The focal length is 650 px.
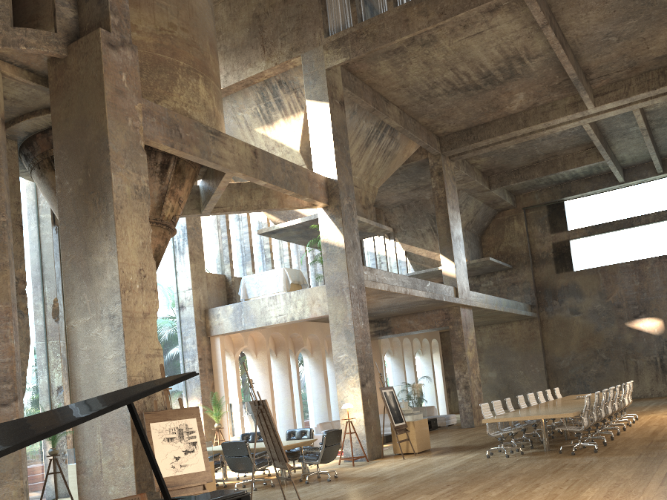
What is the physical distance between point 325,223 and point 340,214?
0.43 metres

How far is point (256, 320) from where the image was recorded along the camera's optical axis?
52.5ft

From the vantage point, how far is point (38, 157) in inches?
448

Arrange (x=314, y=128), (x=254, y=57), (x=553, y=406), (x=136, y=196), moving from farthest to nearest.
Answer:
(x=254, y=57), (x=314, y=128), (x=553, y=406), (x=136, y=196)

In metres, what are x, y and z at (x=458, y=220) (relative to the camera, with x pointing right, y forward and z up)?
(4.12, 21.88, 0.94)

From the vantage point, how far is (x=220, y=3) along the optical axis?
17342 millimetres

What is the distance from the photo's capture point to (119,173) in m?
8.48

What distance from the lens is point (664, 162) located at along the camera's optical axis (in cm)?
2657

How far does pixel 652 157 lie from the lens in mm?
24447

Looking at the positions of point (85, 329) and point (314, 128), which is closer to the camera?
point (85, 329)

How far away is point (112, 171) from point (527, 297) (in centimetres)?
2331

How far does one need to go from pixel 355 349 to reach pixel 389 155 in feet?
27.6

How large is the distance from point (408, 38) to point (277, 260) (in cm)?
4709

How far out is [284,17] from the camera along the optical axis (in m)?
16.2

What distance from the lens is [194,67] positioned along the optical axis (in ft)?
38.9

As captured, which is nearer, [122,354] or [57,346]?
[122,354]

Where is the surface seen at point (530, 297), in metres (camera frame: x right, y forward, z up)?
(8.60, 28.50, -2.07)

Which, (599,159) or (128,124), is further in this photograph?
(599,159)

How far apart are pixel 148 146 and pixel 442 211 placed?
11.9m

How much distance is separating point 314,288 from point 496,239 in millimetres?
16470

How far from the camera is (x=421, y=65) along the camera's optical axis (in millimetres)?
16944

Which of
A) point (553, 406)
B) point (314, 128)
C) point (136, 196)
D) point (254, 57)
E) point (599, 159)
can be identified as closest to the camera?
point (136, 196)

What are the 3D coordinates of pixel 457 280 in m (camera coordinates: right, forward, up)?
(3.94, 20.76, -0.99)
